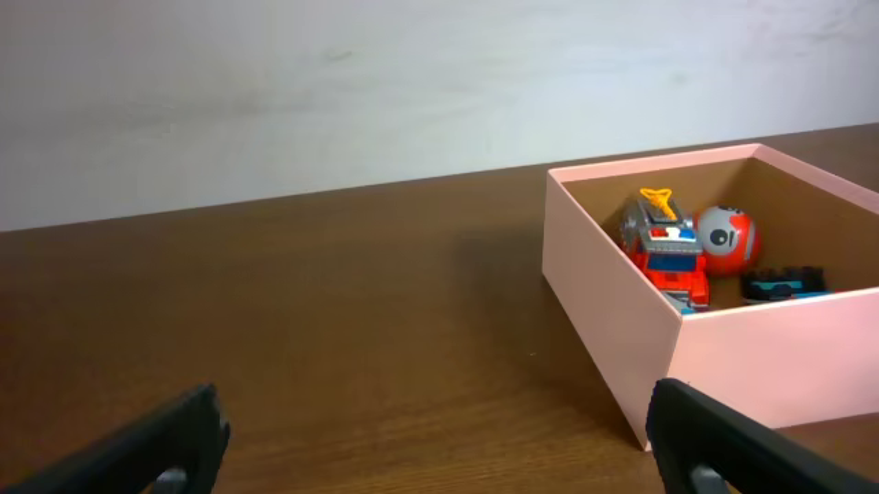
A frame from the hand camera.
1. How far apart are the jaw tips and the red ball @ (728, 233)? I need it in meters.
0.352
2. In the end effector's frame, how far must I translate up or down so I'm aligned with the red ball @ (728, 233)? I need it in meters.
down 0.075
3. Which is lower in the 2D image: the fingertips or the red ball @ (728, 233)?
the fingertips
